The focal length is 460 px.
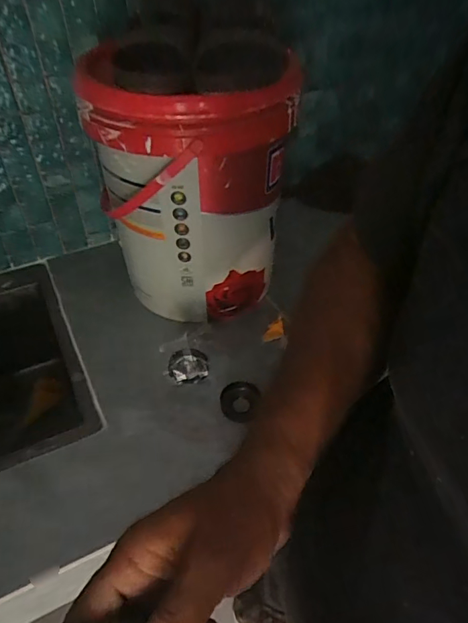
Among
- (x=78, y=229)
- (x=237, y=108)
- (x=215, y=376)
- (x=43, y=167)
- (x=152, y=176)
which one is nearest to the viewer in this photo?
(x=237, y=108)

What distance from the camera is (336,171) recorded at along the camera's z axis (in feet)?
3.713

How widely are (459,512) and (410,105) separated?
1188 mm

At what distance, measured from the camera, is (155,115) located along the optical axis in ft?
1.755

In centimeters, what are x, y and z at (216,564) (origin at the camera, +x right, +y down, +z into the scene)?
(-0.9, 13.0, 23.6)

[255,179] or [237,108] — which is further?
[255,179]

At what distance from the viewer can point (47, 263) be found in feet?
3.009

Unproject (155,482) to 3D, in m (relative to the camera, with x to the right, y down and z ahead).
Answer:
(-0.101, 0.221, 0.593)

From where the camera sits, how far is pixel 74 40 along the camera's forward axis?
2.255ft

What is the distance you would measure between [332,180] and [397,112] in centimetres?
24.8

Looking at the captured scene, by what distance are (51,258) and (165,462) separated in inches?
20.56

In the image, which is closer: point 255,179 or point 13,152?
point 255,179

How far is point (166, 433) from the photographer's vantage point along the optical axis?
65.0cm

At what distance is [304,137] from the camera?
1.004 meters

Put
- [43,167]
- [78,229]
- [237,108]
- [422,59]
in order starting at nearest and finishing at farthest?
1. [237,108]
2. [43,167]
3. [78,229]
4. [422,59]

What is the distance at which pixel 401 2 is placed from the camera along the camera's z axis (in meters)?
1.083

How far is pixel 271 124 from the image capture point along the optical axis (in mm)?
600

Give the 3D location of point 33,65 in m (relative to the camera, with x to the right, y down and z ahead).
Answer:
(-0.314, -0.385, 0.720)

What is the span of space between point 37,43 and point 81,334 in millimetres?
451

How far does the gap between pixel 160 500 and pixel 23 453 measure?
202 mm

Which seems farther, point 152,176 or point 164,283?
point 164,283

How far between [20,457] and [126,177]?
0.405 m

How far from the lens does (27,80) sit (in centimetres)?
73.4
